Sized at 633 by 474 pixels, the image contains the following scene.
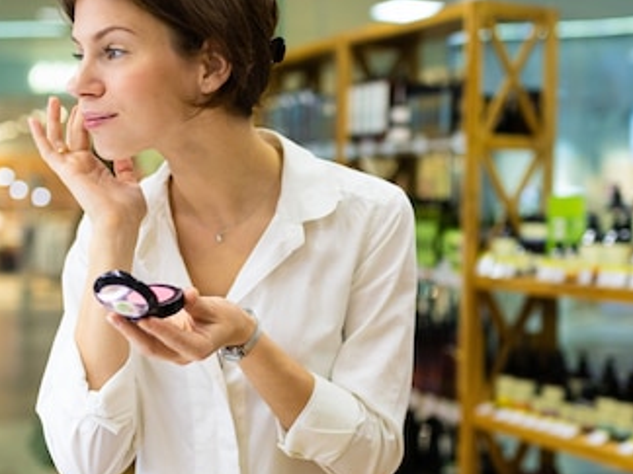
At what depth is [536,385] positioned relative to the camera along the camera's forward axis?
3952mm

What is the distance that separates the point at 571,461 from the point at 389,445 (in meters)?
3.71

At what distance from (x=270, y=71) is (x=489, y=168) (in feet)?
8.38

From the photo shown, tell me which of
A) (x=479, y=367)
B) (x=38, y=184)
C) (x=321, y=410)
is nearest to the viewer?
(x=321, y=410)

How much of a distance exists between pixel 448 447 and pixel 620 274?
56.2 inches

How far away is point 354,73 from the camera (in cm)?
525

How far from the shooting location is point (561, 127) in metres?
4.53

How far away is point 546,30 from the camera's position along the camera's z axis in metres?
4.23

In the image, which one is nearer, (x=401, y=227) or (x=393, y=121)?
(x=401, y=227)

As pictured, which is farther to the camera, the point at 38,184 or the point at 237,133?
the point at 38,184

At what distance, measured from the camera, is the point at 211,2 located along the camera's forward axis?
1.47 metres

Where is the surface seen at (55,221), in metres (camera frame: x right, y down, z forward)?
(-1.47, -0.09, 6.92)

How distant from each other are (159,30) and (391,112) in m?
3.29

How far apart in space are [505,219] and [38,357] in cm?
363

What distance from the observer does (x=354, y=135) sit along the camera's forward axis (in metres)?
4.95

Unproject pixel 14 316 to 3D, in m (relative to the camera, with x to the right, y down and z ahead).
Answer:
(-1.68, 0.45, 6.86)

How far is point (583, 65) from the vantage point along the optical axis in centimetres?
448

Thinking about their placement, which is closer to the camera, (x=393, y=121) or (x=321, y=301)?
(x=321, y=301)

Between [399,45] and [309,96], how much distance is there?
0.74 m

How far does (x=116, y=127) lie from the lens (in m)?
1.48

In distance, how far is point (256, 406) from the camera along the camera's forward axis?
5.05 ft

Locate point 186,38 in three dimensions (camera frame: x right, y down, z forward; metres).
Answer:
(-0.16, -0.24, 1.47)

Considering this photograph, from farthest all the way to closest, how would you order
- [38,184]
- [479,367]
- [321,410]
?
[38,184]
[479,367]
[321,410]
